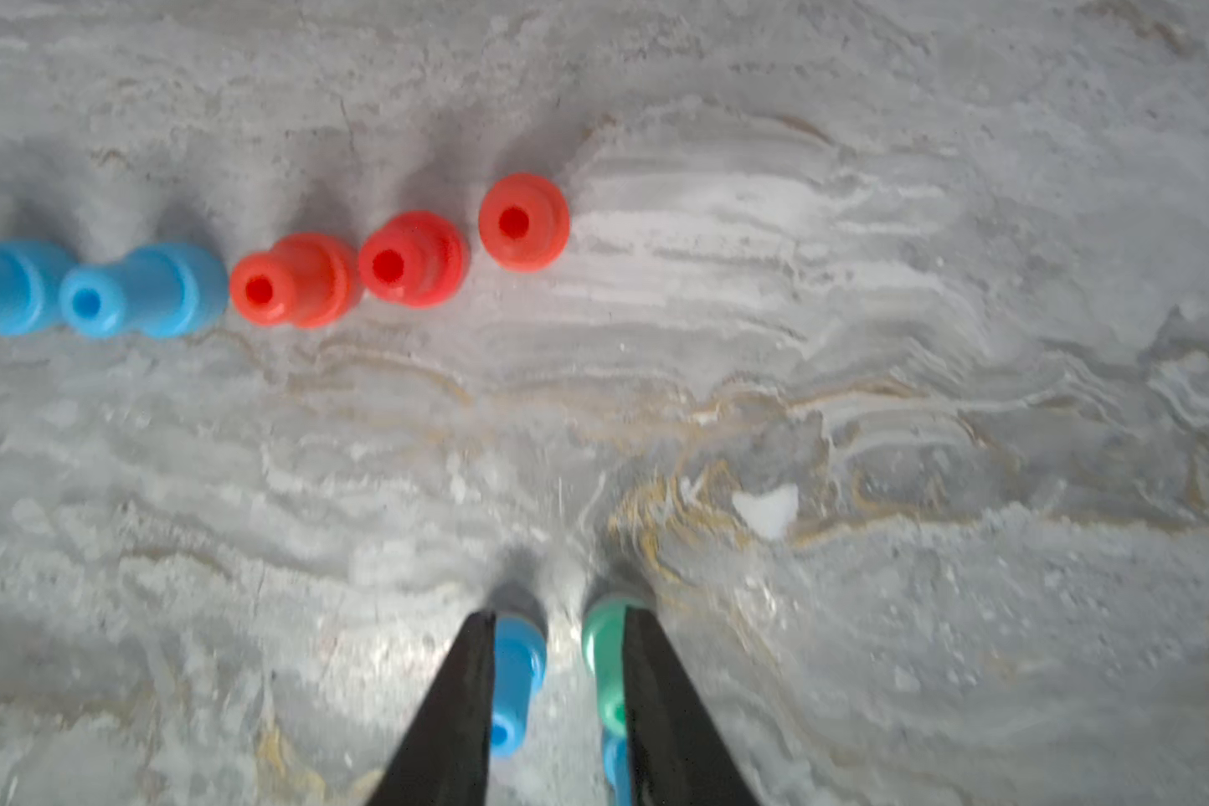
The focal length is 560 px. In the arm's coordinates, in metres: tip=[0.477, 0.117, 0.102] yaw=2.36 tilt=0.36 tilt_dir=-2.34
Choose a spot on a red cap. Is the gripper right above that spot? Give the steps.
Red cap: pixel (524, 219)
Going straight down, the gripper lands at: (570, 460)
Gap right in the image ~ -0.012 m
Gap up in the image ~ 0.070 m
Image right, in the arm's axes = (cos(yaw), sin(yaw)) = (cos(2.36), sin(2.36)) = (-0.710, 0.704)
Image up, in the arm's axes = (-sin(yaw), cos(yaw)) = (-0.704, -0.710)
Move = gap right * image right + gap up * image up = -0.012 * (-0.710, 0.704) + 0.070 * (-0.704, -0.710) = (-0.041, -0.058) m
Target = tip + move = (0.477, 0.117) + (-0.041, -0.058) = (0.436, 0.059) m
Length of the move = sqrt((-0.041)**2 + (-0.058)**2) = 0.071 m
Lined up (within 0.02 m)? 0.071 >= 0.02, so no
